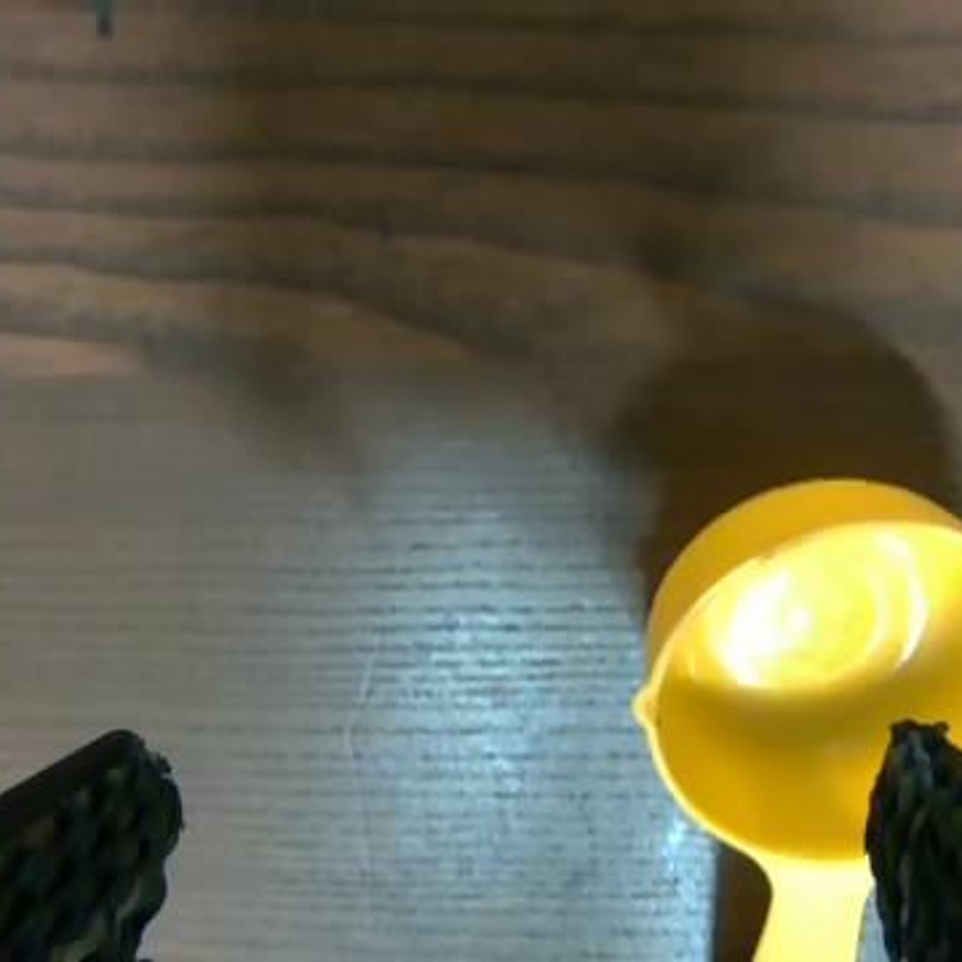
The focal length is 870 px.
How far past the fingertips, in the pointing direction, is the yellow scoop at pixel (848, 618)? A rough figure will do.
The yellow scoop at pixel (848, 618) is 6 cm ahead.
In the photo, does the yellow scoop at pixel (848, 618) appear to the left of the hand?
Nope
